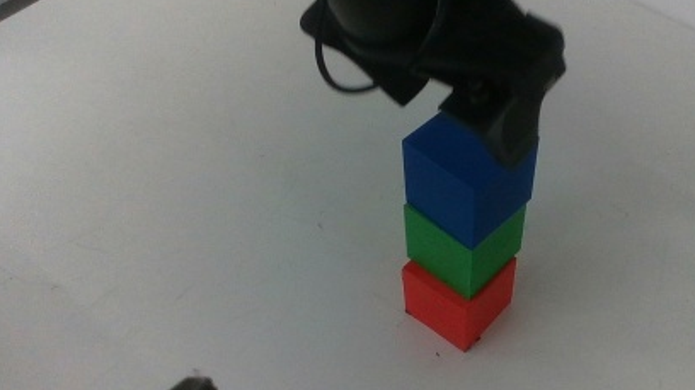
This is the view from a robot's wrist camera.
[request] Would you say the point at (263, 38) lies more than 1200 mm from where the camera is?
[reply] no
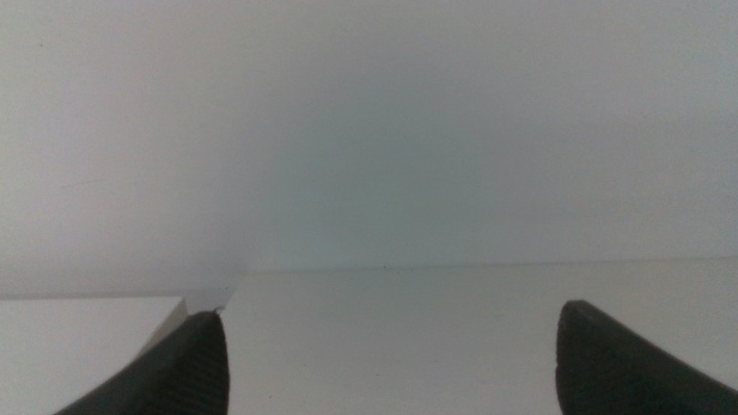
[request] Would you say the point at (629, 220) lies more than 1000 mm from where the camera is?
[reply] no
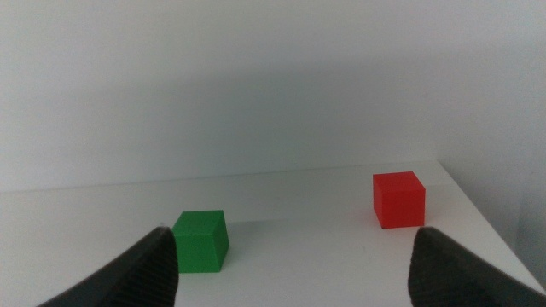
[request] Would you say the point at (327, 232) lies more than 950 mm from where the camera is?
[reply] no
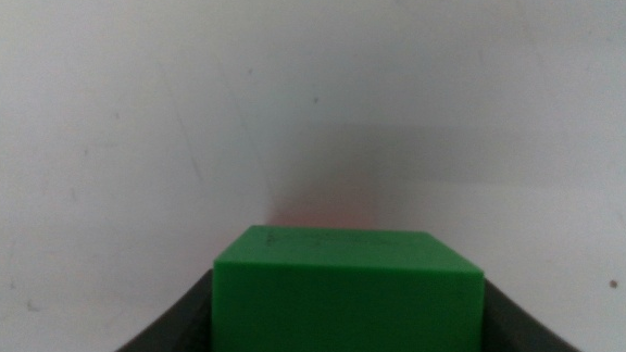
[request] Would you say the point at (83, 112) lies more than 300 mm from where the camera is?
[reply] no
